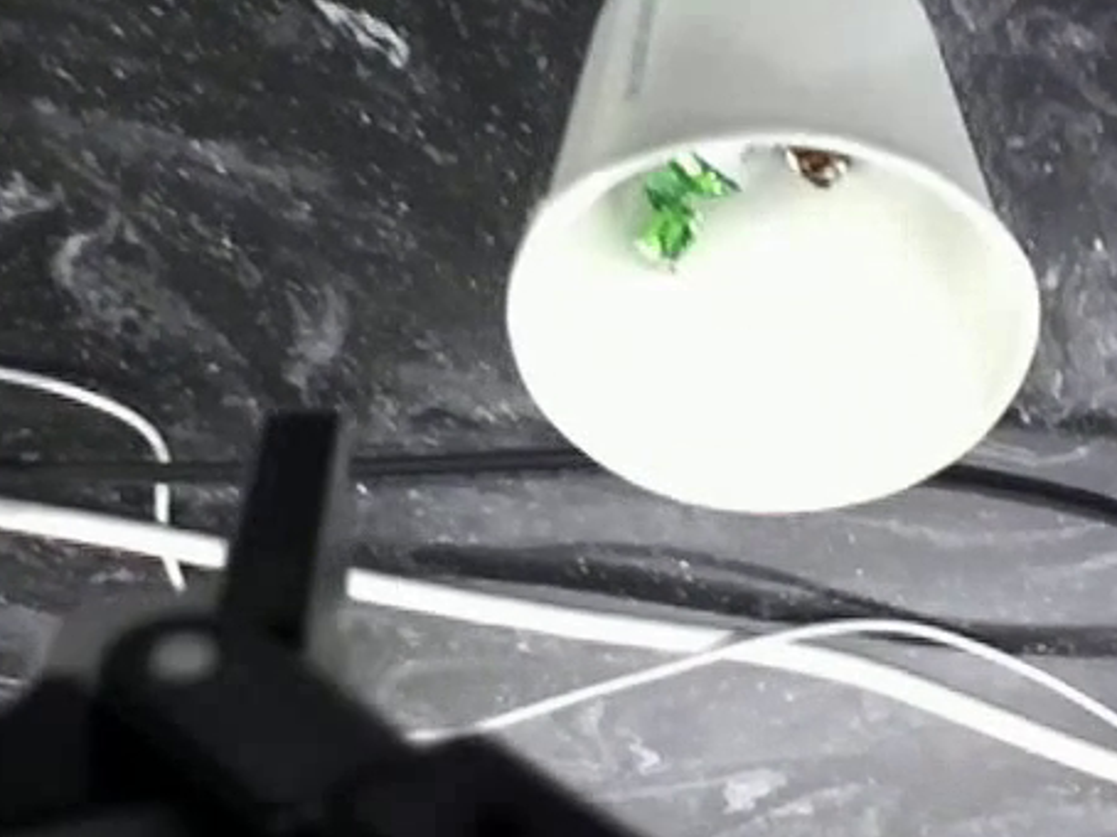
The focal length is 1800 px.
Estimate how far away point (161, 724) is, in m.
0.11
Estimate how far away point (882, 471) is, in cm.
32.4
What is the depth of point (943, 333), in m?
0.32
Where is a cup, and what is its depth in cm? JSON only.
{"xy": [763, 43], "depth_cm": 30.3}
